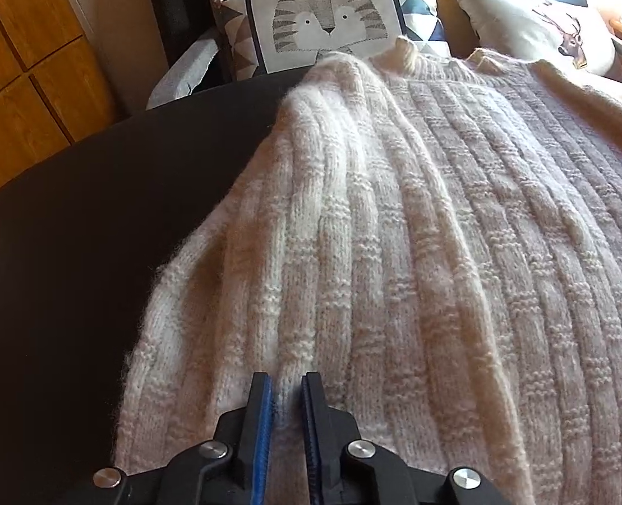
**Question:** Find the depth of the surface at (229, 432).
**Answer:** The surface at (229, 432) has a depth from the camera of 84 millimetres.

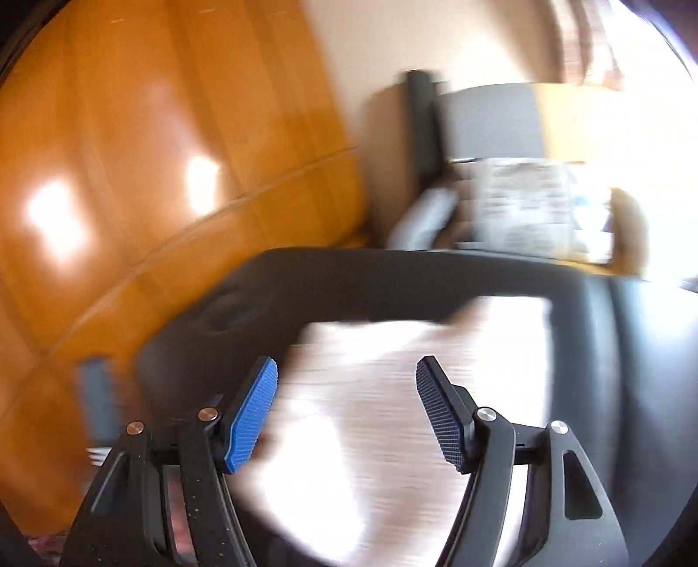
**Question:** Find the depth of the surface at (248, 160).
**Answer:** The surface at (248, 160) has a depth from the camera of 772 millimetres.

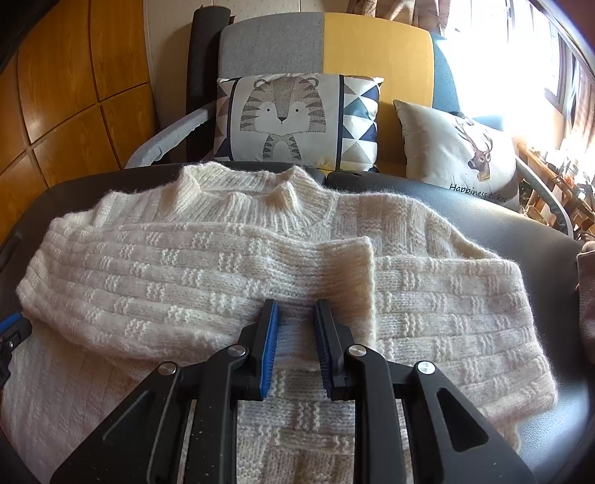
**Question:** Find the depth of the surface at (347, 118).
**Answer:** The surface at (347, 118) has a depth from the camera of 537 millimetres.

